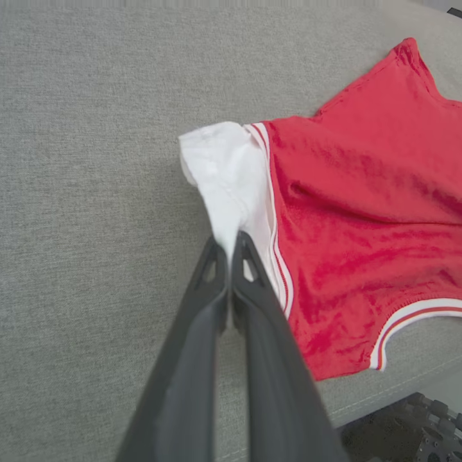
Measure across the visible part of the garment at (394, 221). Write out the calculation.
Physical span ≈ 20.3 cm
Edge pixels: (337, 95), (437, 315)
Span in pixels = sqrt((437 - 337)^2 + (315 - 95)^2) = 242 px
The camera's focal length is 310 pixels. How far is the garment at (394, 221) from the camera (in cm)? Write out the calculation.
Distance = focal length * physical span / span in pixels = 310 * 20.3 / 242 = 26.0 cm
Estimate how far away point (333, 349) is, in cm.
19.8
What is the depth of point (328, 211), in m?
0.236
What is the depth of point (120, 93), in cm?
21.3
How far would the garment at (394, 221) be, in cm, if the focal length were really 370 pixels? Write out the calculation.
Distance = focal length * physical span / span in pixels = 370 * 20.3 / 242 = 31.0 cm
